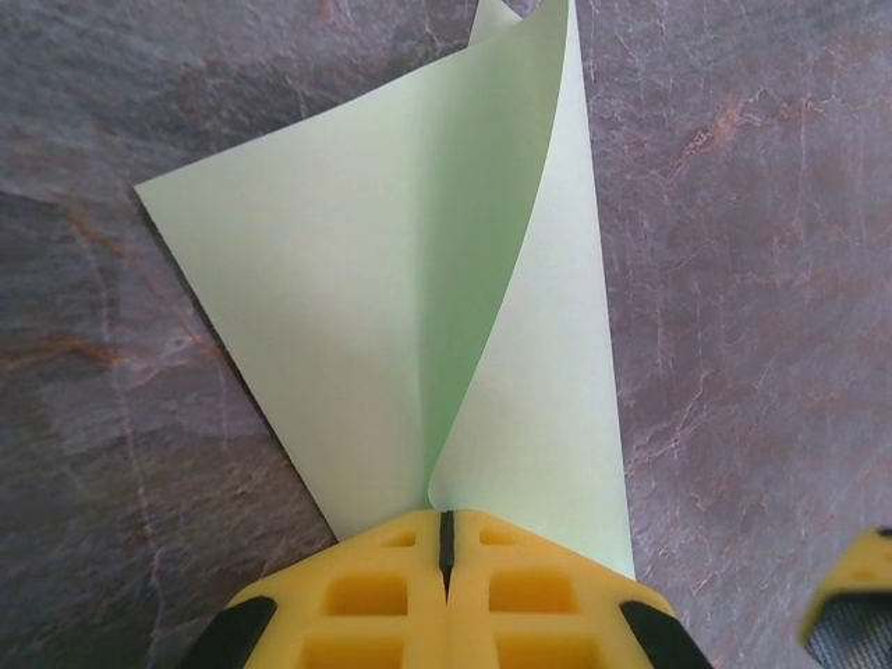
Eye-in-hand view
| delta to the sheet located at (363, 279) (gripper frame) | 0.5 inches left, 1.7 inches up and 0.3 inches forward. |
